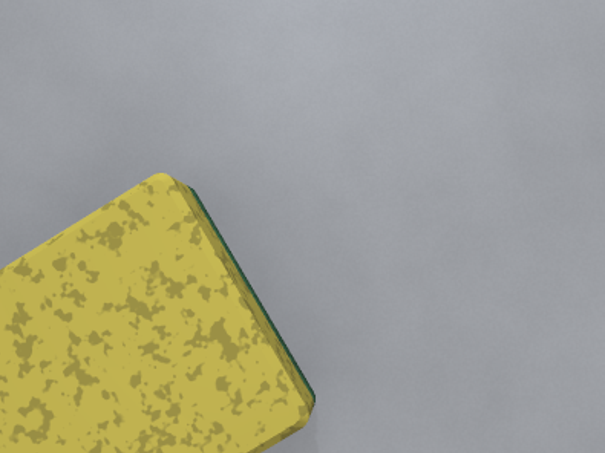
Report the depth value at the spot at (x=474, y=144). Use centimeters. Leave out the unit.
17.6
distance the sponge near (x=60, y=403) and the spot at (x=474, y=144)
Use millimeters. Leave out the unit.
124
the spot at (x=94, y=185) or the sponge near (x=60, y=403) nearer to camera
sponge near (x=60, y=403)
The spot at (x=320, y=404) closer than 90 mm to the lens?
no
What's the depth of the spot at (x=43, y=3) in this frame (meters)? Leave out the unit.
0.191
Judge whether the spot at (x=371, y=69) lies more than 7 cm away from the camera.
yes
